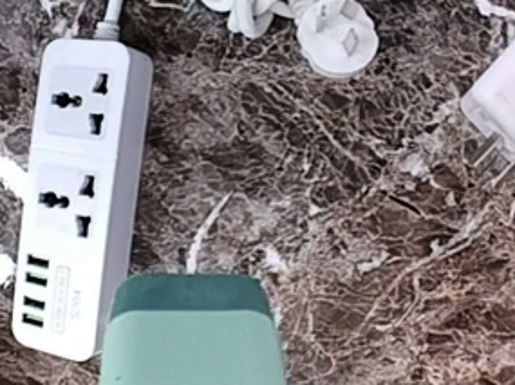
Prompt: how long the white power strip at (89,134) in real life
Roughly is fine.
Response: 16 centimetres

Prompt: Quick check: the white power strip at (89,134) wider than 3 centimetres?
Response: Yes

